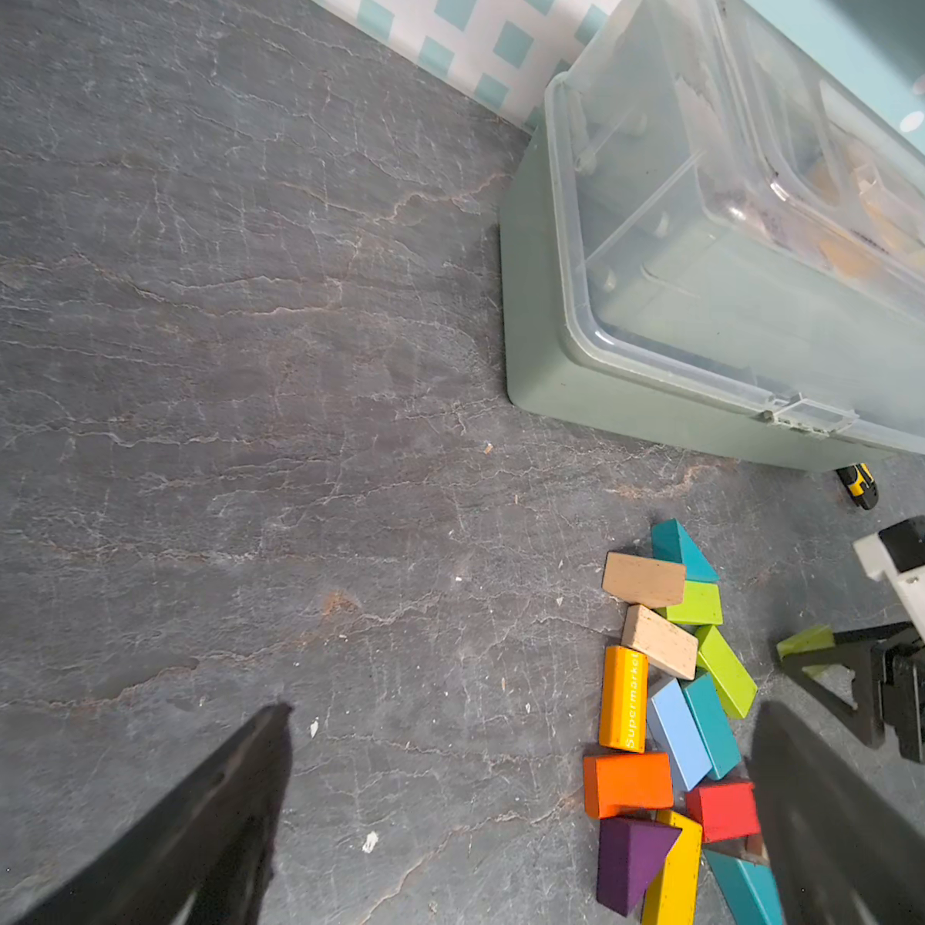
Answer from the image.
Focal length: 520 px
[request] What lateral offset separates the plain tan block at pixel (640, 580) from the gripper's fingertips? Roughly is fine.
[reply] right by 9 centimeters
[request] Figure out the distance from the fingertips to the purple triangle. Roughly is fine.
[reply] 27 centimeters
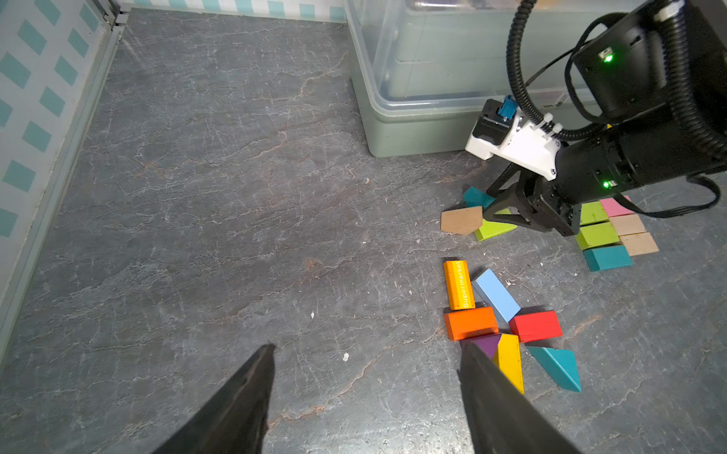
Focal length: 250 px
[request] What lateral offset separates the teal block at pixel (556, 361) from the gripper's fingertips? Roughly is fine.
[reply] right by 22 centimeters
